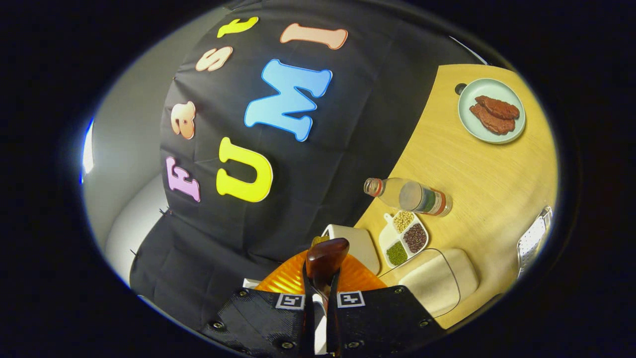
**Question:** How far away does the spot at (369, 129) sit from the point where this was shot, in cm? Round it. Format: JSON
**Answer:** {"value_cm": 60}

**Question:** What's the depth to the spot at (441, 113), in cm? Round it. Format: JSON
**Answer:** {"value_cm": 35}

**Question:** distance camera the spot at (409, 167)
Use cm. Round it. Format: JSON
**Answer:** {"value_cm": 49}

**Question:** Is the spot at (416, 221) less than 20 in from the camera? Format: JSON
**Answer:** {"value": true}

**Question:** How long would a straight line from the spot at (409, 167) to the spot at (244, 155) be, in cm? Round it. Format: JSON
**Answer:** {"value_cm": 69}

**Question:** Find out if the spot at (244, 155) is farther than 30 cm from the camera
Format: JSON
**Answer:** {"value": true}

